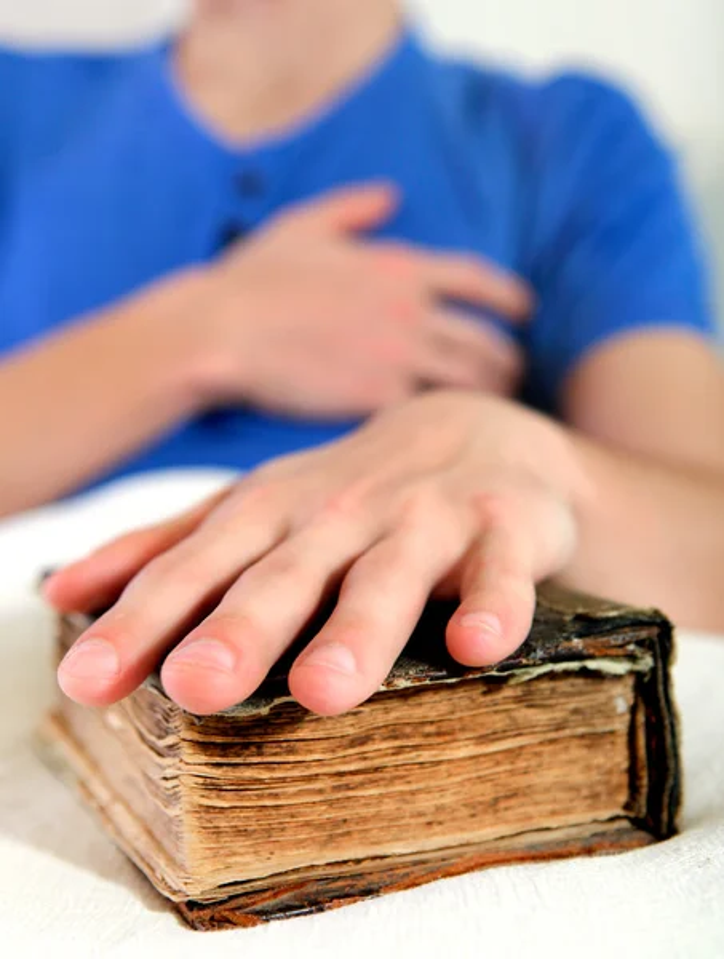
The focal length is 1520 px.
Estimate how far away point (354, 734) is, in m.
0.258
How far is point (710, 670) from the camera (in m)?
0.315
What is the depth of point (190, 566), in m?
0.273
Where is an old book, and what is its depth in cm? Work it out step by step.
Location: (389, 767)
Endpoints: (101, 815), (672, 724)
Size in the image = √((672 − 101)² + (815 − 724)²) = 578 px
True size ≈ 10.0 cm
Distance from the camera = focal length × true size / size in the image = 1520 × 10.0 / 578 = 26.3 cm
